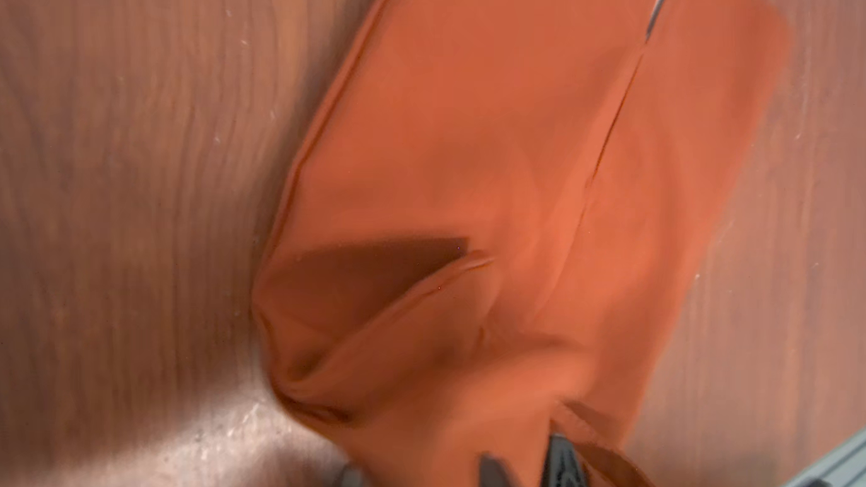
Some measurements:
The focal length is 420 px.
1. Across and up/down, how far is the plain rust-orange cloth skirt located at (511, 180) from where the TCP is pointing? Report lengths in metres. No need to be exact. Answer in JSON. Positive means right and up.
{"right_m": 0.03, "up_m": 0.03}
2. How far ahead along the tool axis is the plain rust-orange cloth skirt located at (511, 180) from the TCP? Report lengths in metres. No need to be exact. Answer in JSON.
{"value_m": 0.10}
